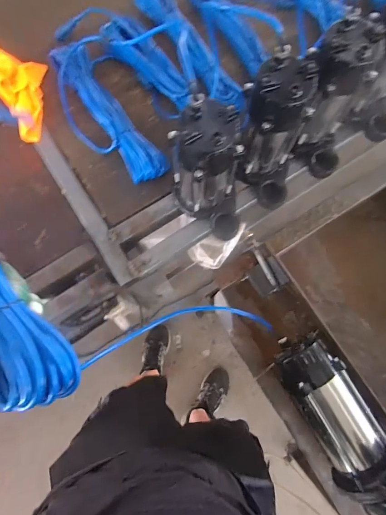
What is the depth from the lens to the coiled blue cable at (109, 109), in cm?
63.9
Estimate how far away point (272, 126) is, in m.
0.488
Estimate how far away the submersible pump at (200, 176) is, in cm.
52.0
